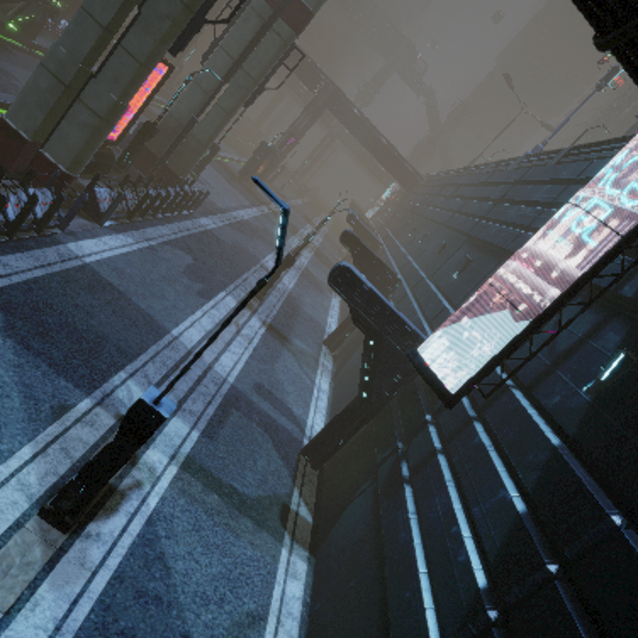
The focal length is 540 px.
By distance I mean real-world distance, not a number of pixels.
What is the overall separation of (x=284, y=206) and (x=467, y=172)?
115ft

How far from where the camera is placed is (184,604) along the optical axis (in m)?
8.32

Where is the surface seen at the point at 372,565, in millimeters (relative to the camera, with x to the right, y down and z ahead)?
(1006, 4600, 9542)

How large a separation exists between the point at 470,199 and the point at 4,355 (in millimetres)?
23625

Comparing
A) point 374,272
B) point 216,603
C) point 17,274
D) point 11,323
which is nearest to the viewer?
point 216,603

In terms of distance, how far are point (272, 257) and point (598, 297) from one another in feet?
86.2

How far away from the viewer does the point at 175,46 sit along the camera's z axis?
610 inches

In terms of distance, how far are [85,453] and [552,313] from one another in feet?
29.0

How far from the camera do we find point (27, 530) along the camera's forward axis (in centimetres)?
756

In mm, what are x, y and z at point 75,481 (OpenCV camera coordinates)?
(-3402, 2321, 7707)

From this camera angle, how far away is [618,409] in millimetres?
7362

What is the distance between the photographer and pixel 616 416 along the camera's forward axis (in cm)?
728

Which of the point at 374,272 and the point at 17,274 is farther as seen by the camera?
the point at 374,272

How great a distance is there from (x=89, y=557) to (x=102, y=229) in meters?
12.5

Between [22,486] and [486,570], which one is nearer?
[486,570]

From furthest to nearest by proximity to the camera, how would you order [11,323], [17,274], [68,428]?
[17,274] > [11,323] > [68,428]

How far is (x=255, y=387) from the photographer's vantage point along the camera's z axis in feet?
55.9

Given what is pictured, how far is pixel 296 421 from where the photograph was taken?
17227 mm

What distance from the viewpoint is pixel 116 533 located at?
28.2 feet

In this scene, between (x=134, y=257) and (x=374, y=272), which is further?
(x=374, y=272)

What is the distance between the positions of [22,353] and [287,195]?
62.0 metres

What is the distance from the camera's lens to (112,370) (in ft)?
40.2

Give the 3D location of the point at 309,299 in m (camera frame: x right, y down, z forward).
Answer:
(-0.43, -0.99, 33.05)
